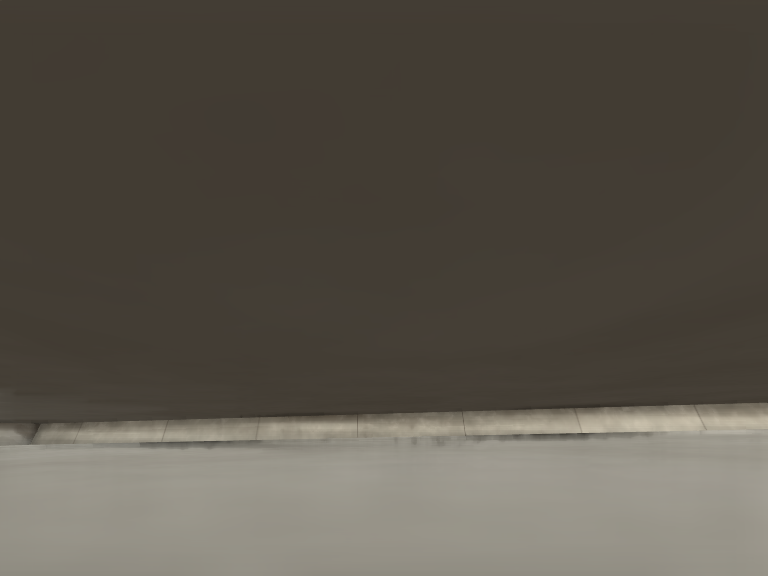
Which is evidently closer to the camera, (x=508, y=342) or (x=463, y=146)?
(x=463, y=146)

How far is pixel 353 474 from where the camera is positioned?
14.1 centimetres

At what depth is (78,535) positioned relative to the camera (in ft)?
0.198

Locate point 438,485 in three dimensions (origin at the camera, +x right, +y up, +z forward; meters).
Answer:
(0.021, -0.077, 0.107)

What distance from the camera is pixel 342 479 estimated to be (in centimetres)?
12.6

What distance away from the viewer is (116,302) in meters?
0.186

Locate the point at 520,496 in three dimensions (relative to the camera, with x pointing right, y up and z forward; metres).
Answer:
(0.043, -0.065, 0.087)

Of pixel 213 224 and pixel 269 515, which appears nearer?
pixel 269 515

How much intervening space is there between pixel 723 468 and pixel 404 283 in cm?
18.0

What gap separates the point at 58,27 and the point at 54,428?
235.5 centimetres

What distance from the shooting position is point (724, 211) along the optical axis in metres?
0.119

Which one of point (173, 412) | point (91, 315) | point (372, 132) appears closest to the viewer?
point (372, 132)

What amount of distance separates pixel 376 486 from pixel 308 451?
278 millimetres

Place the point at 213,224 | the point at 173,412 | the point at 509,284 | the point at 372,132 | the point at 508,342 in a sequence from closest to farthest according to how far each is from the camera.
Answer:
the point at 372,132
the point at 213,224
the point at 509,284
the point at 508,342
the point at 173,412

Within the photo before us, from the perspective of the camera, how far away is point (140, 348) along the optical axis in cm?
28.3

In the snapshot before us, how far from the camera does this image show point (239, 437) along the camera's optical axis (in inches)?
53.45

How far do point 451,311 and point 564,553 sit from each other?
169 millimetres

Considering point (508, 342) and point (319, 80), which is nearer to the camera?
point (319, 80)

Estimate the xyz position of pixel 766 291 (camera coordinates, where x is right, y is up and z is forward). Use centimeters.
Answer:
(26.6, -0.2, 19.2)

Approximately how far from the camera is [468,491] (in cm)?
9.5

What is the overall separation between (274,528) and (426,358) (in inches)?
11.69

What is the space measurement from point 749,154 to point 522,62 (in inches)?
3.70

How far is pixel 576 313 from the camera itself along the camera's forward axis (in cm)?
22.1
